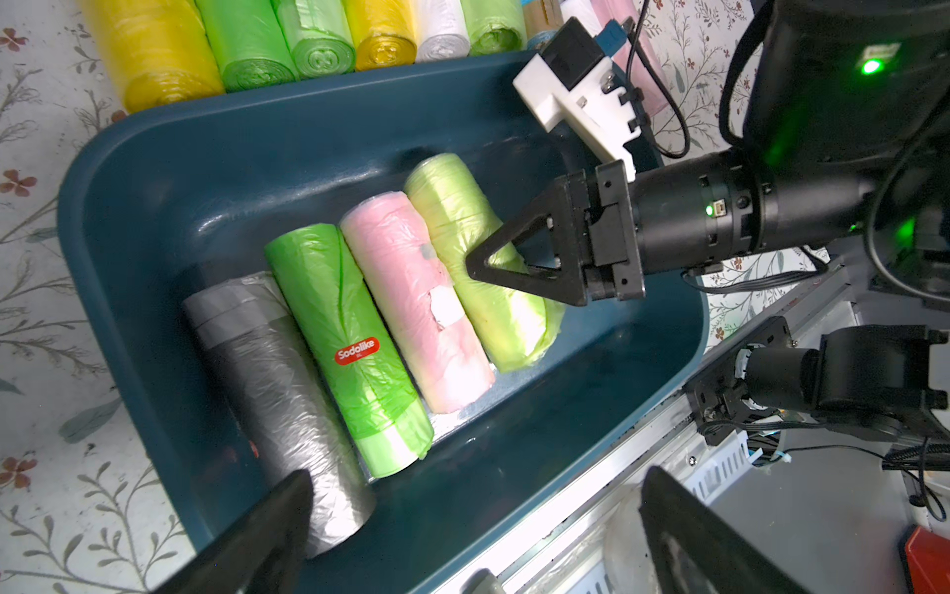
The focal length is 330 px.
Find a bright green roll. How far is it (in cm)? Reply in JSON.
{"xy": [516, 320], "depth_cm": 21.5}
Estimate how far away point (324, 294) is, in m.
0.187
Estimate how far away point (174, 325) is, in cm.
17.2
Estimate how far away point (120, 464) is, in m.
0.182
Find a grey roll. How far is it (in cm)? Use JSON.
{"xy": [259, 357], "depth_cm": 17.5}
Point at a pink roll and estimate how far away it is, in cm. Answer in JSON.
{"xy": [384, 227], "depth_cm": 19.6}
